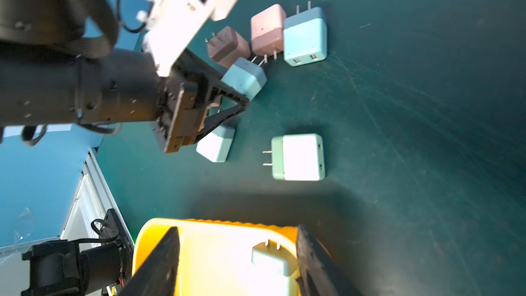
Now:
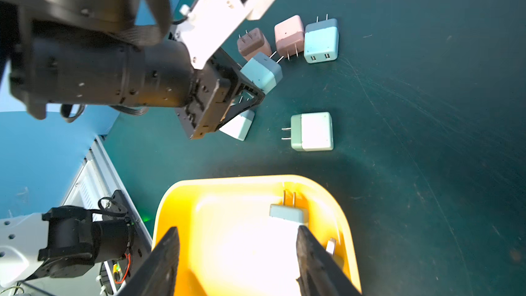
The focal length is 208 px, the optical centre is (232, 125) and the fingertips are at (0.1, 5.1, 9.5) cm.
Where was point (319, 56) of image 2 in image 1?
[303, 58]
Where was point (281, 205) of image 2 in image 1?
[264, 251]
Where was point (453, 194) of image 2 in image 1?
[485, 251]
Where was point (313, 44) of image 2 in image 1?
[294, 44]
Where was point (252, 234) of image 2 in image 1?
[238, 276]
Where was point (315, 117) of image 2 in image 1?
[299, 141]
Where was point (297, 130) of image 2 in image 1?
[278, 157]
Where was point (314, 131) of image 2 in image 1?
[299, 159]
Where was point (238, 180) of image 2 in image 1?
[213, 224]
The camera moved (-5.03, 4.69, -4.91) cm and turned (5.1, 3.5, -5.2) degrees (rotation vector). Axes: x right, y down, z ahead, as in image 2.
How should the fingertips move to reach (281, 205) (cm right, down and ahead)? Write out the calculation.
Same point in image 1: (264, 251)
Lens distortion: small
With the camera's turn undone = (264, 251) rotated by (-5.1, -3.5, 5.2) degrees = (240, 279)
Disparity in y = 279 − 205 = 74 px
Pixels from centre = 279 − 125 = 154 px
Depth = (focal length × move down − pixels from centre × move ahead) ÷ disparity = (208 × 4.69 − 154 × (-4.91)) ÷ 74 = (975.52 − (-756.14)) ÷ 74 = 1731.66 ÷ 74 = 23.4 cm
Right of the camera ≈ 5.6 cm
Down from the camera ≈ 8.4 cm
Offset = (right, down, depth) − fingertips = (5.6, 8.4, 23.4) − (0.1, 5.1, 9.5) = (5.5, 3.3, 13.9) cm
Is that point where the fingertips would close? no
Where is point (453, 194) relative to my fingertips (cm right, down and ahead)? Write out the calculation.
Same point in image 1: (485, 251)
Lens distortion: small
With the camera's turn undone = (485, 251) rotated by (-5.1, -3.5, 5.2) degrees = (457, 290)
Disparity in y = 290 − 194 = 96 px
Pixels from centre = 290 − 125 = 165 px
Depth = (focal length × move down − pixels from centre × move ahead) ÷ disparity = (208 × 4.69 − 165 × (-4.91)) ÷ 96 = (975.52 − (-810.15)) ÷ 96 = 1785.67 ÷ 96 = 18.6 cm
Right of the camera ≈ 19.8 cm
Down from the camera ≈ 5.9 cm
Offset = (right, down, depth) − fingertips = (19.8, 5.9, 18.6) − (0.1, 5.1, 9.5) = (19.7, 0.8, 9.1) cm
Is that point where the fingertips would close? no
